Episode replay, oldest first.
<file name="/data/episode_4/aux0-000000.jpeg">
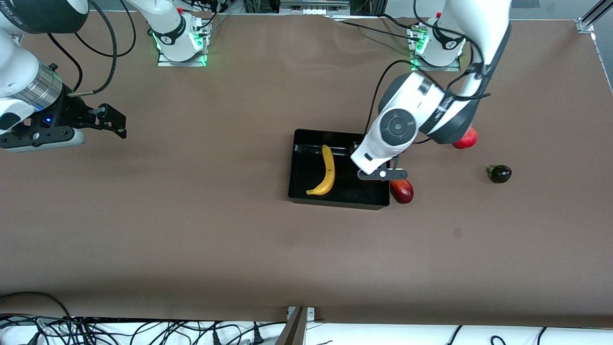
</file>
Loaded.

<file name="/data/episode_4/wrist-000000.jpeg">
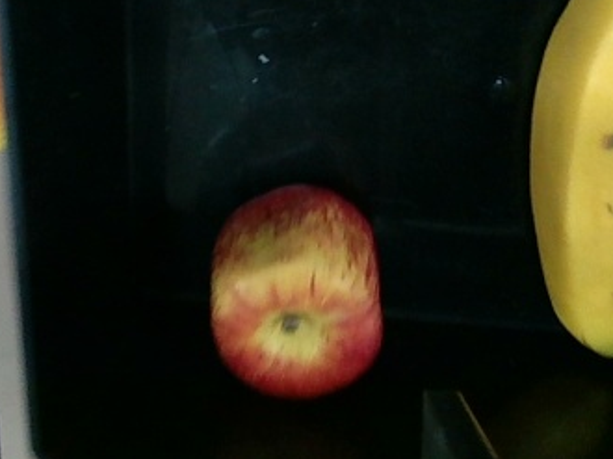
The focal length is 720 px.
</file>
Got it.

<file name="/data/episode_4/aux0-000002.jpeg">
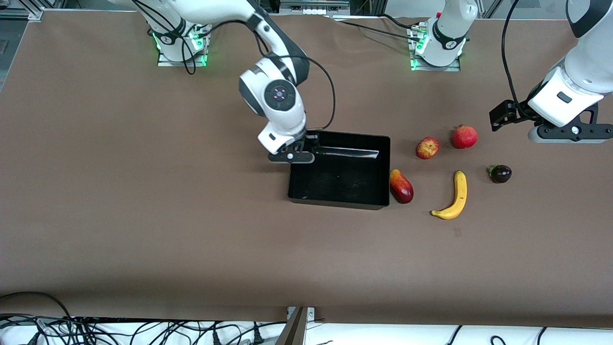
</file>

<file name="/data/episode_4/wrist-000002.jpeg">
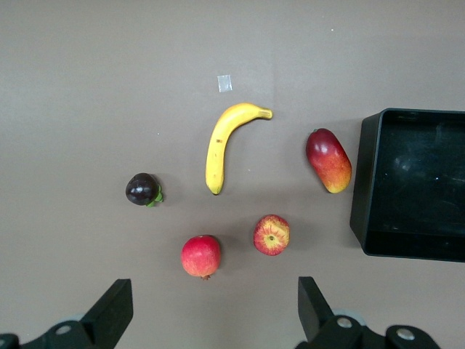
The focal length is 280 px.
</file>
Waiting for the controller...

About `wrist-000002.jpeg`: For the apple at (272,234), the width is 0.064 m.
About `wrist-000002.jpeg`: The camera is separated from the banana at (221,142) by 0.514 m.
